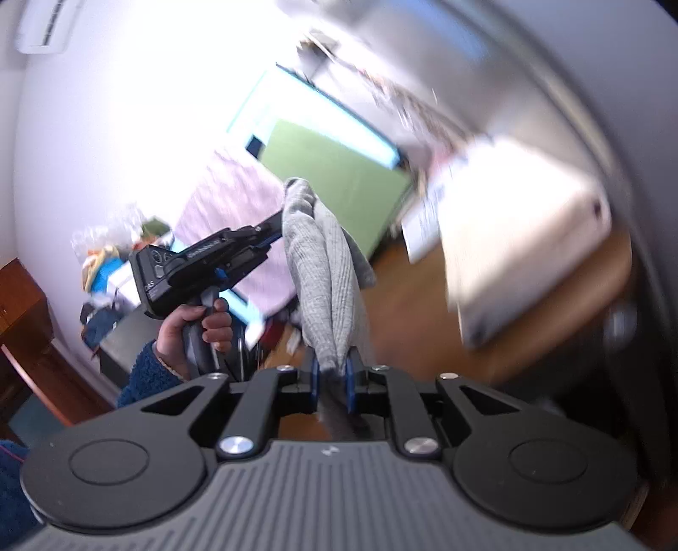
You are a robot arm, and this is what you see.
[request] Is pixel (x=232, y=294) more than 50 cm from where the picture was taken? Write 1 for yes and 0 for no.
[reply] 1
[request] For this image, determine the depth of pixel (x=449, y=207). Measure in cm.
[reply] 33.8 cm.
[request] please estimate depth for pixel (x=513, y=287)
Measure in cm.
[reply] 19.6 cm.
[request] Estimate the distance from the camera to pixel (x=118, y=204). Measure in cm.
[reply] 97.9 cm.
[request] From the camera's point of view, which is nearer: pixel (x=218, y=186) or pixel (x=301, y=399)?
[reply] Pixel (x=301, y=399).
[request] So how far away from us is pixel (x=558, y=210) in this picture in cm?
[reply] 16.4 cm.
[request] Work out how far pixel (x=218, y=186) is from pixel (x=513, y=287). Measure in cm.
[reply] 67.3 cm.
